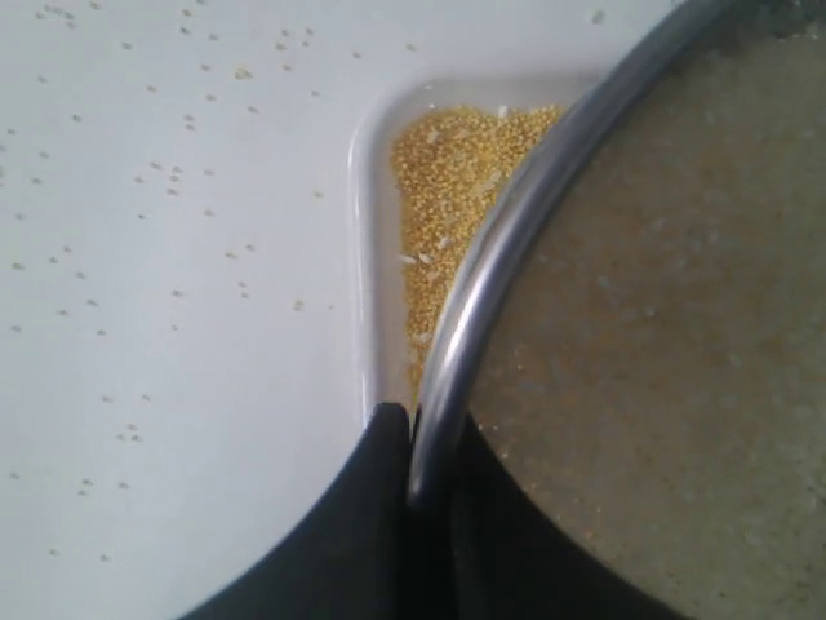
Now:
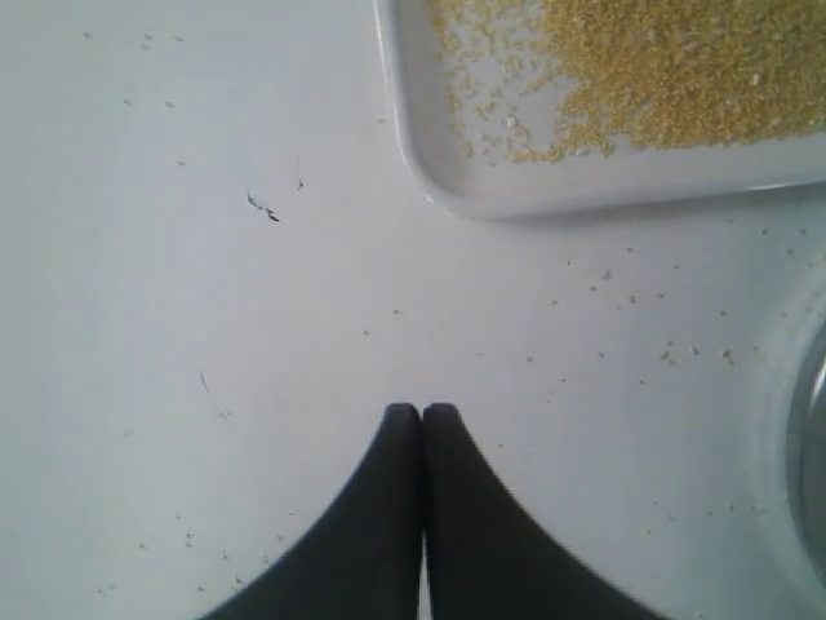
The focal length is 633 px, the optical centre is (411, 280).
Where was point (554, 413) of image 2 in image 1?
out of view
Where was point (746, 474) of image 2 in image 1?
out of view
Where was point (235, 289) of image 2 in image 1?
out of view
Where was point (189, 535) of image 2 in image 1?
out of view
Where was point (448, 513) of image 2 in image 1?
on the gripper
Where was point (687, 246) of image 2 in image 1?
out of view
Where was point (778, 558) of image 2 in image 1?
out of view
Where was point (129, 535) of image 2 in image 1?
out of view
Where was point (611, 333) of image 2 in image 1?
out of view
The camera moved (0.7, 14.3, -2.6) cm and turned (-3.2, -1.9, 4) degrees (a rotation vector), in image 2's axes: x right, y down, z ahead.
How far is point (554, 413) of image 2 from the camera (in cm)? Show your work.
In image 1: out of view, so can't triangulate
Depth ≈ 24.2 cm
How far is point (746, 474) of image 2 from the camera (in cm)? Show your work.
In image 1: out of view, so can't triangulate
Depth ≈ 24.6 cm
